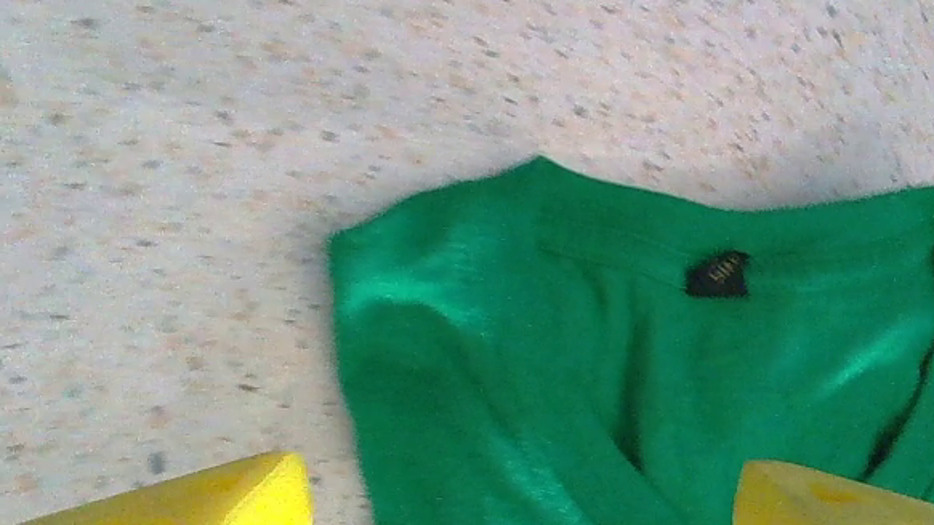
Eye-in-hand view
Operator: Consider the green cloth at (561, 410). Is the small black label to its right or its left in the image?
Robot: right
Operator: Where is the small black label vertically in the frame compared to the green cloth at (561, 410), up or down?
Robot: up
